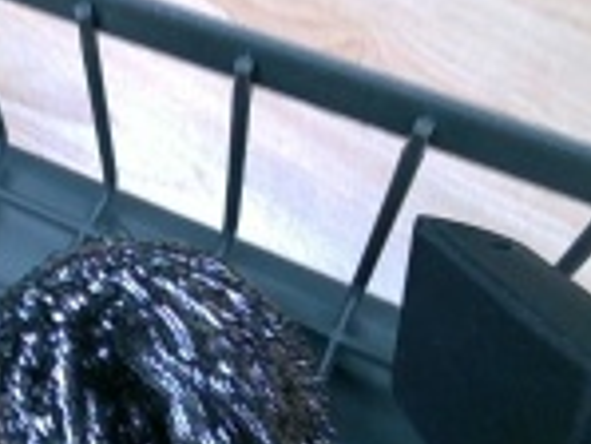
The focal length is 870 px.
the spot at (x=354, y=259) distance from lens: 23 cm.
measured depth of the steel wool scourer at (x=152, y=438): 10 cm.
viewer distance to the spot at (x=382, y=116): 13 cm.
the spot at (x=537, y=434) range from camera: 8 cm.
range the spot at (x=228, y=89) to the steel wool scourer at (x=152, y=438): 16 cm.
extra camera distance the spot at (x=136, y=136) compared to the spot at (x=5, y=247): 5 cm.
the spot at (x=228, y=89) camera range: 25 cm.
